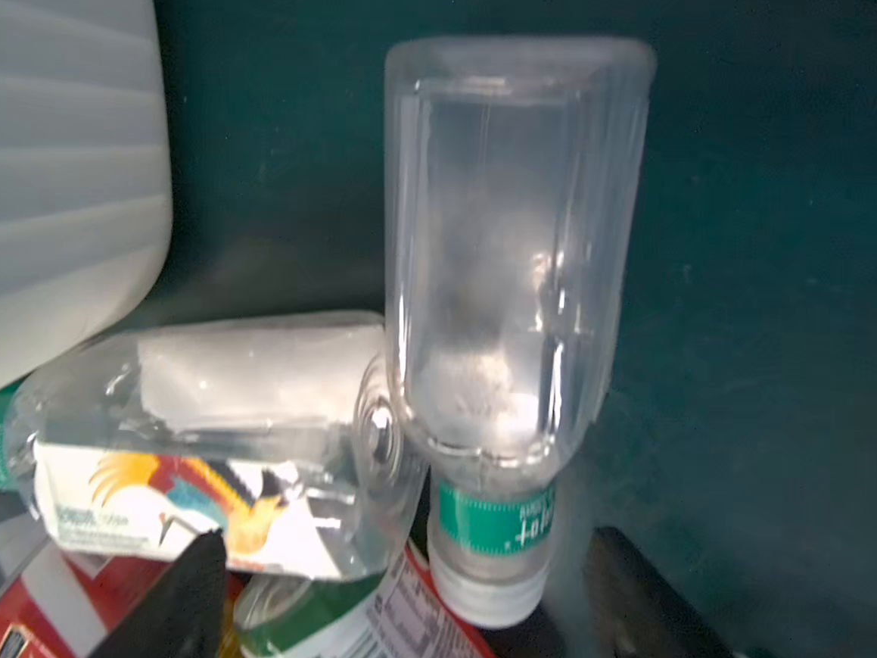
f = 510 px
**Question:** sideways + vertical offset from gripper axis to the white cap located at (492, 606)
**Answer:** right 3.0 centimeters, down 6.5 centimeters

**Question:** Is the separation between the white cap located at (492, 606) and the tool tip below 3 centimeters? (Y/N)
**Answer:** N

